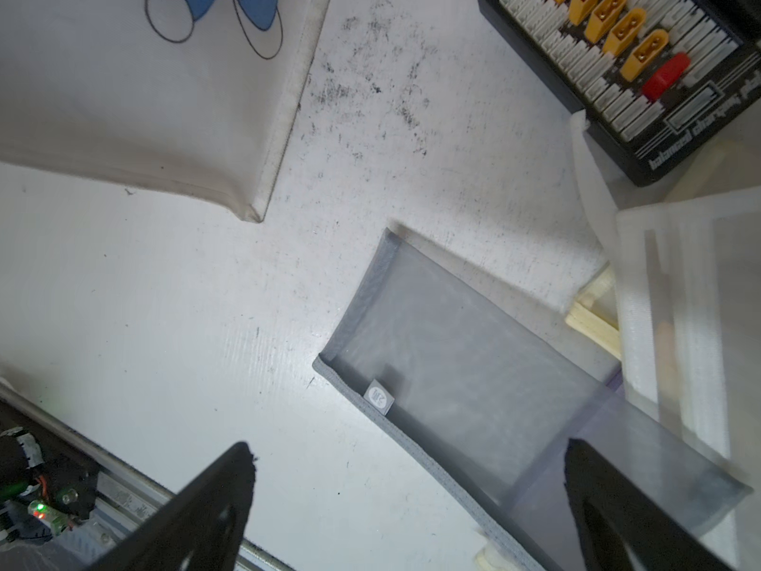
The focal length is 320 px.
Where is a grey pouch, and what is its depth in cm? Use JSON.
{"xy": [494, 401], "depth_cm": 21.7}
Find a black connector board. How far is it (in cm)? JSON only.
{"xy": [707, 72], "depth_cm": 15.9}
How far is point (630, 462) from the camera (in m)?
0.196
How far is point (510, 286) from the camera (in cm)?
20.9
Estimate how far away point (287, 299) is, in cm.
25.9
